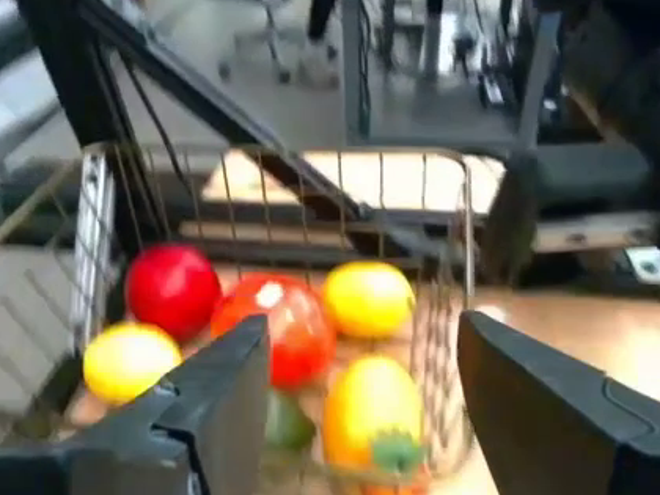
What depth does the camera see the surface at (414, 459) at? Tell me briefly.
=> I'd say 263 millimetres.
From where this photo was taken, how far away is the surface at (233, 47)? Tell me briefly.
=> 3278 millimetres from the camera.
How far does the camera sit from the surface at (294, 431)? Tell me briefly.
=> About 307 millimetres from the camera.
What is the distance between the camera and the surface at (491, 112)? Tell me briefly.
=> Maybe 2447 millimetres.
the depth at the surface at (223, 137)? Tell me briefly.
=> 430 millimetres or so.
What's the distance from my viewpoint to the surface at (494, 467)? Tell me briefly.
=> The camera is 90 millimetres from the surface at (494, 467).
